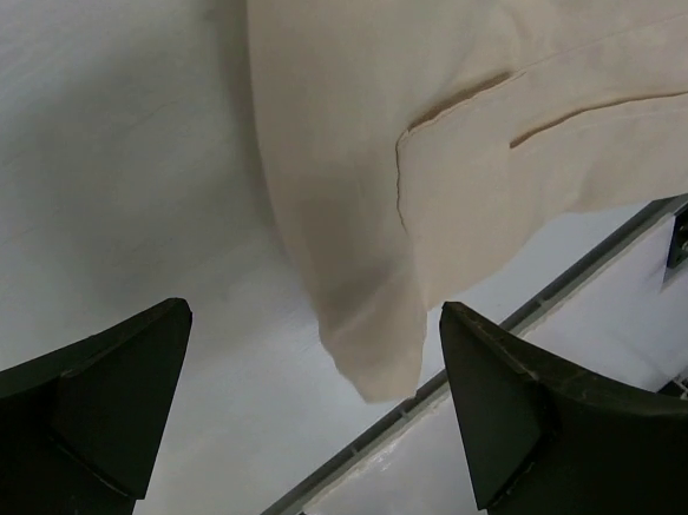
farther from lens, pixel x=34, y=345 or pixel x=100, y=5: Pixel x=34, y=345
range to pixel x=146, y=20: 0.143 meters
deeper of pixel x=681, y=222 and pixel x=70, y=182: Pixel x=681, y=222
est. distance pixel x=240, y=2 to pixel x=681, y=222: 0.433 meters
pixel x=150, y=112 depth value: 0.158 meters
pixel x=240, y=2 depth from viewpoint: 0.152 meters
